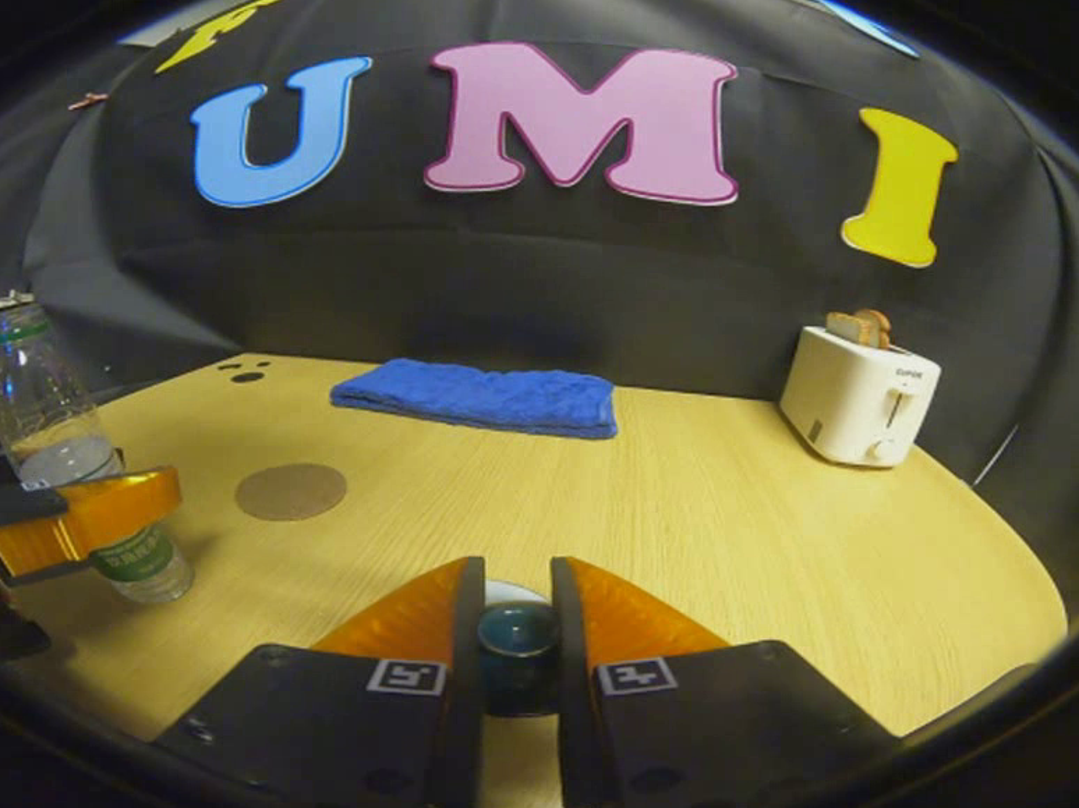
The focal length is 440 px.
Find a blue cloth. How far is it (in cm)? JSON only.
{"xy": [552, 401], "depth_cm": 54.1}
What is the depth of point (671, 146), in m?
0.44
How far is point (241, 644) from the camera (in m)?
0.18
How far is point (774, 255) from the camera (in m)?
0.49
